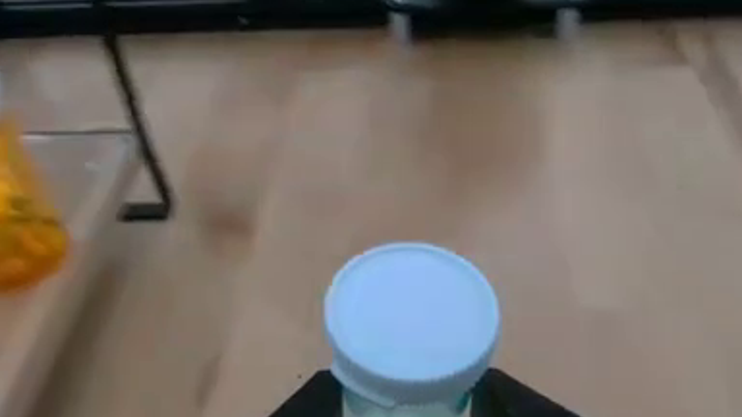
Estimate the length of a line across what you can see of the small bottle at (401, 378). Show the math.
Actual size ≈ 2.1 cm
Opposite edges: (343, 385), (485, 368)
Apparent size = √((485 - 343)² + (385 - 368)²) = 143 px
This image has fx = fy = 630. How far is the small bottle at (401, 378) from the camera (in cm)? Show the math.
Distance = focal length × actual size / apparent size = 630 × 2.1 / 143 = 9.3 cm
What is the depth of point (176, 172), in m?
0.332
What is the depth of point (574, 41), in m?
0.398
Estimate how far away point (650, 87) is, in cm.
35.6
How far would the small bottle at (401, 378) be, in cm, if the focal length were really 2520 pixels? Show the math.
Distance = focal length × actual size / apparent size = 2520 × 2.1 / 143 = 37.0 cm
